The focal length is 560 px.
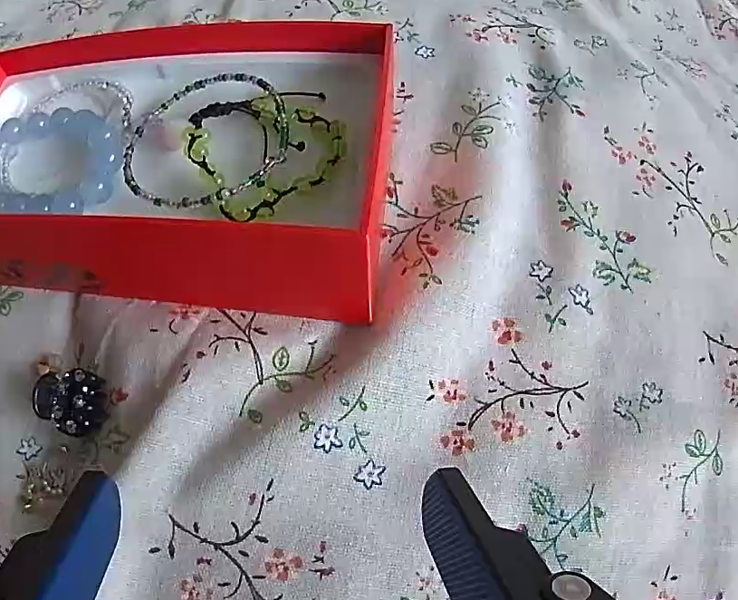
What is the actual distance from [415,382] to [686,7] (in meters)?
0.35

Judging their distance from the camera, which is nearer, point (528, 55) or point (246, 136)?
point (246, 136)

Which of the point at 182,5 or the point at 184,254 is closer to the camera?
the point at 184,254

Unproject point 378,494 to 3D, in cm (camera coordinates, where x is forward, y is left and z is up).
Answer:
(17.3, -0.4, -6.2)

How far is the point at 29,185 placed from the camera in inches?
7.20

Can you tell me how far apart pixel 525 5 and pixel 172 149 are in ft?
0.80

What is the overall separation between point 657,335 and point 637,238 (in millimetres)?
44

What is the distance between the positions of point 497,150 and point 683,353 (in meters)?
0.11

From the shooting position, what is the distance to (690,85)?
0.873ft

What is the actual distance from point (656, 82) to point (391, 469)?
246mm

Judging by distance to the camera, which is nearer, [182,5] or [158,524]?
[158,524]

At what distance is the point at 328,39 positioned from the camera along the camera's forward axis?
0.620ft

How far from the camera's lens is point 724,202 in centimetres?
23.4

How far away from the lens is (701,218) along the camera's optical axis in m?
0.23

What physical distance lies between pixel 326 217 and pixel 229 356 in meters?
0.06

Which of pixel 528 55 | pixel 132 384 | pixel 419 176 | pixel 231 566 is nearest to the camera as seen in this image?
pixel 231 566

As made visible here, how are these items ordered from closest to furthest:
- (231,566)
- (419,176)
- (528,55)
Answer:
(231,566)
(419,176)
(528,55)

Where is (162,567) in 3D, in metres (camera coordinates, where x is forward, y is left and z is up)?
(0.154, 0.063, -0.085)

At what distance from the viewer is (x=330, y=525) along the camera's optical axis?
0.17m

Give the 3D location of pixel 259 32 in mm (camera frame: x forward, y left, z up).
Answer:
(188, 37, 100)

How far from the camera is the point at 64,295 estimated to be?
7.98 inches

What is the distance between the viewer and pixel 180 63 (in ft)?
0.64

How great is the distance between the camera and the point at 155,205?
0.553 feet
